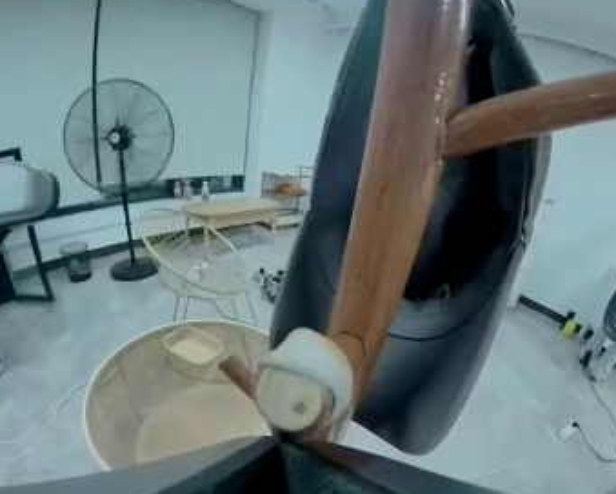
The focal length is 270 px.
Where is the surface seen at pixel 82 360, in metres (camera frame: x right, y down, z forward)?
(-1.386, 0.646, 1.273)

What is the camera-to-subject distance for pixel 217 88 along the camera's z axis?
339.9 centimetres

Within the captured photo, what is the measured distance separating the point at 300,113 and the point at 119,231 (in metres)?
3.185

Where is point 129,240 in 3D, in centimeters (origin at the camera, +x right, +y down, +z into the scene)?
(-165.1, -11.5, 230.0)

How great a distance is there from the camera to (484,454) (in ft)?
3.848

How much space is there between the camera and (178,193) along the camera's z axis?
337.8cm

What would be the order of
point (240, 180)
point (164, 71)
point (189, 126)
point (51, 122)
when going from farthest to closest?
point (240, 180), point (189, 126), point (164, 71), point (51, 122)

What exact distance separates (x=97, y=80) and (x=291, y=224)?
10.352 ft

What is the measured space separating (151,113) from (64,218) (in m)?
1.494

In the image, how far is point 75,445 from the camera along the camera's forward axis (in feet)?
2.594

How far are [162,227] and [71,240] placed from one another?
3.552 feet

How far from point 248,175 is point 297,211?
3.185 feet

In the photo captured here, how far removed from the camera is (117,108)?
1832 millimetres

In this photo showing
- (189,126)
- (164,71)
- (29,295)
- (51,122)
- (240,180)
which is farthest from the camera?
(240,180)

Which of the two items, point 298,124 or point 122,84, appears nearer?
point 122,84

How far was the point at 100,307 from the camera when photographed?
5.869 feet

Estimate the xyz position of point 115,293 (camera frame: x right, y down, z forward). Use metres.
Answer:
(-1.638, 0.340, 2.004)

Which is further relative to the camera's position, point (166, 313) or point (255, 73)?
point (255, 73)

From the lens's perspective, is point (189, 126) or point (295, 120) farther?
point (295, 120)

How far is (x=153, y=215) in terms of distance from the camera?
3.080m

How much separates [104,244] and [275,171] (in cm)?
264.5

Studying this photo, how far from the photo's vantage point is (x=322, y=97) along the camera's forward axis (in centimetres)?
455.3

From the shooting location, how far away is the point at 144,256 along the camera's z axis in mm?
2690
